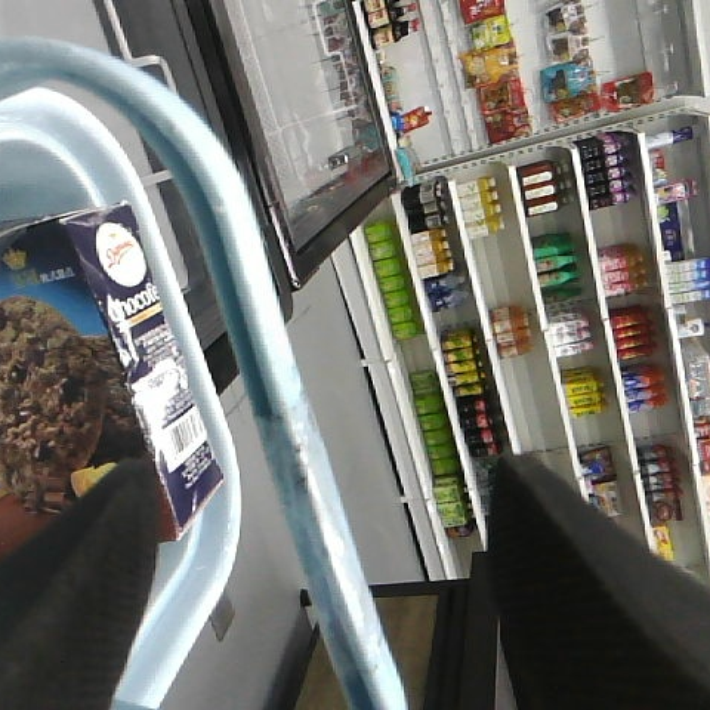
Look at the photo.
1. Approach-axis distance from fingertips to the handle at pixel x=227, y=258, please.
About 1.7 centimetres.
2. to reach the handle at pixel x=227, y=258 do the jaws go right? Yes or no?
no
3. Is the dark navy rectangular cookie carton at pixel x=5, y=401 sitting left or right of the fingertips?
Going by the photo, left.
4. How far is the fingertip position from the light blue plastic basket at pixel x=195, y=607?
Around 18.3 centimetres, I'd say.
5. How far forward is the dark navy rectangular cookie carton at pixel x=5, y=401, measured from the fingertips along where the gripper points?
The dark navy rectangular cookie carton at pixel x=5, y=401: 13.6 centimetres.
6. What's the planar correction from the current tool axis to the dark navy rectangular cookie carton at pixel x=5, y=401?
Aligning the claw with the dark navy rectangular cookie carton at pixel x=5, y=401 in the gripper's frame takes 11.4 centimetres left and 5.1 centimetres down.
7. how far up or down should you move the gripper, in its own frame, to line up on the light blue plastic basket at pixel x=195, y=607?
For the arm to point straight at the light blue plastic basket at pixel x=195, y=607, its up/down shift in the gripper's own frame is 13.1 centimetres down.
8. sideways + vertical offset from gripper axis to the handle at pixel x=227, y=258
Aligning the claw with the handle at pixel x=227, y=258 in gripper coordinates takes 1.7 centimetres left and 3.7 centimetres up.
